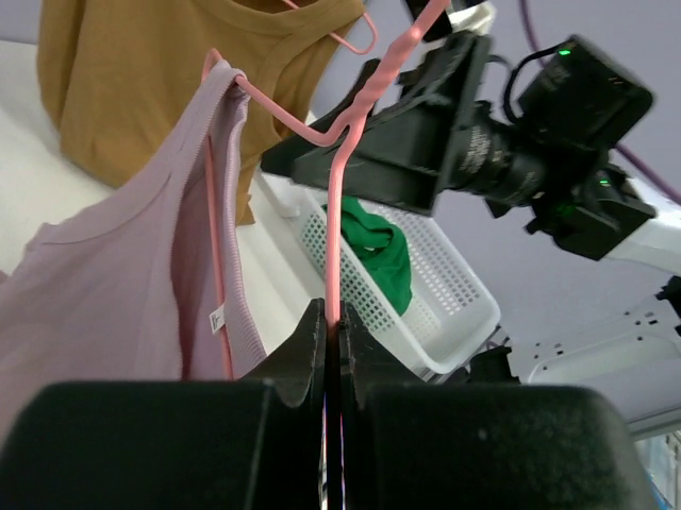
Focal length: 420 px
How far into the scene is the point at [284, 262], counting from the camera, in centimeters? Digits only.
64

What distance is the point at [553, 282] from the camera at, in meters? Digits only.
0.82

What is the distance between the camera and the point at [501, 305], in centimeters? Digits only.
89

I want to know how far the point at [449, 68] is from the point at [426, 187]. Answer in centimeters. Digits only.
6

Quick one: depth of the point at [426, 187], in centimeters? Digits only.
23

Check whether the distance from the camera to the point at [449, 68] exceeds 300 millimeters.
No.

